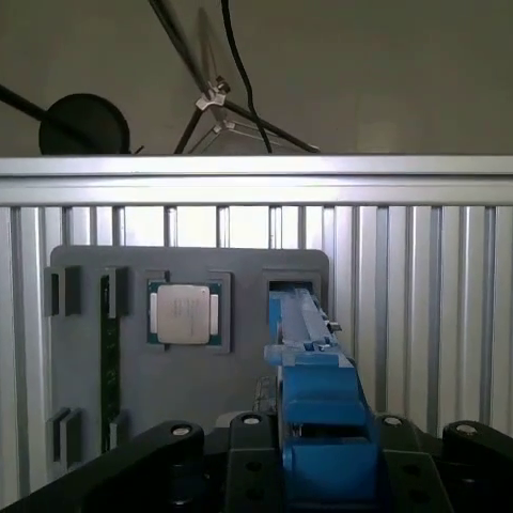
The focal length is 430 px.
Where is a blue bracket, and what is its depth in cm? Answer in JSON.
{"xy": [329, 433], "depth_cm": 10.7}
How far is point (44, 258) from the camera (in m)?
0.319
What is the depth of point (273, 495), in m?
0.081
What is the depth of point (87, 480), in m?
0.086
